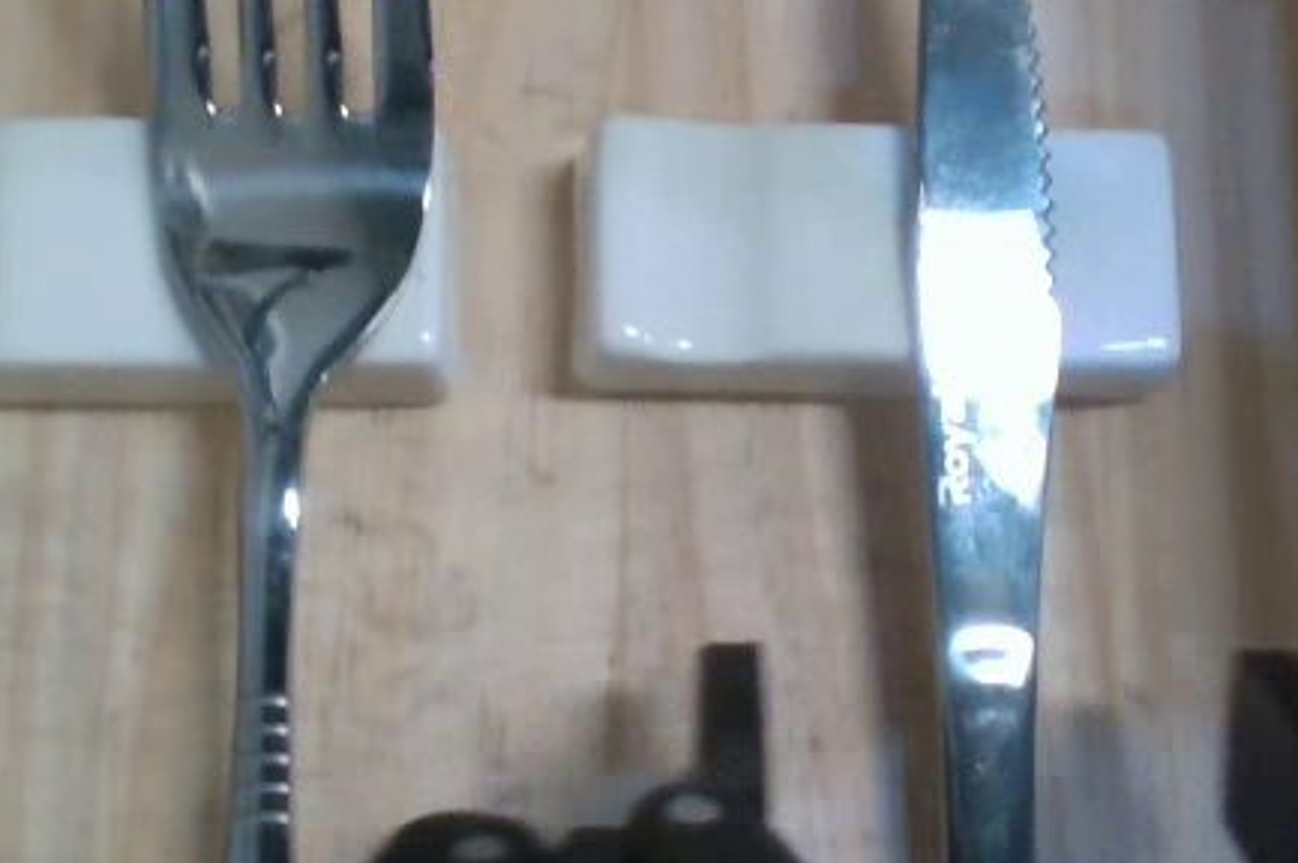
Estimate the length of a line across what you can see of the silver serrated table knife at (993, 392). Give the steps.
True span ≈ 1.7 cm
Edge pixels: (921, 392), (1056, 392)
Span in the image = 1056 − 921 = 135 px
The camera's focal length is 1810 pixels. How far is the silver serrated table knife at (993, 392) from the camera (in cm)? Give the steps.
Depth = focal length × true span / span in the image = 1810 × 1.7 / 135 = 22.8 cm
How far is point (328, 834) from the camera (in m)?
0.219
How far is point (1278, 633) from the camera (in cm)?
23.5
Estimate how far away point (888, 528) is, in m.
0.234
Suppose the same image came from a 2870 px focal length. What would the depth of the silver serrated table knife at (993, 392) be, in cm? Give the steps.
Depth = focal length × true span / span in the image = 2870 × 1.7 / 135 = 36.1 cm
